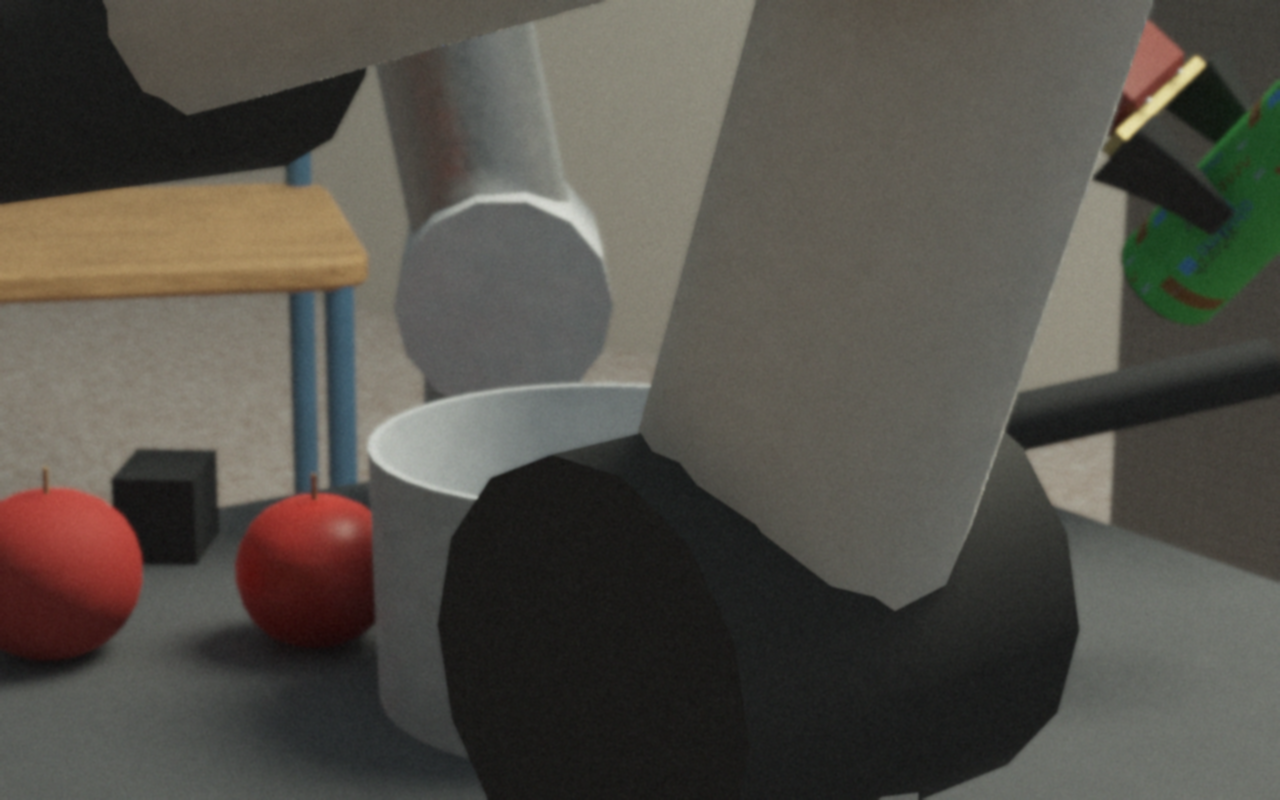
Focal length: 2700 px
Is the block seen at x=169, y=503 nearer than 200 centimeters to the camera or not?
yes

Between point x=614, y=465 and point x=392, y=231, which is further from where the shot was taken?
point x=392, y=231

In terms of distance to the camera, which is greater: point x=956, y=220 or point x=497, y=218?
point x=497, y=218

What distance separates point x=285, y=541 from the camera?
approximately 101.5 centimeters

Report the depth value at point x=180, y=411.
approximately 373.8 centimeters

